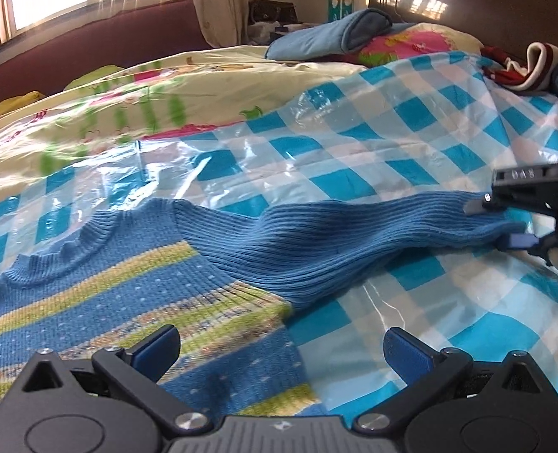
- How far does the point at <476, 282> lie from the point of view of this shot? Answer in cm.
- About 24.2 cm from the camera.
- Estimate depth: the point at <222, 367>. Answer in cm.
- I'd estimate 18.0 cm.
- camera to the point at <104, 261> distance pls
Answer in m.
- 0.252 m or so.
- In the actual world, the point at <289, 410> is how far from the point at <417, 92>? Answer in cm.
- Around 52.0 cm, point to point.
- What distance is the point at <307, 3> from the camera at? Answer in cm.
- Somewhere near 167.1 cm.
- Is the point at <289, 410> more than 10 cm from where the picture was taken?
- Yes
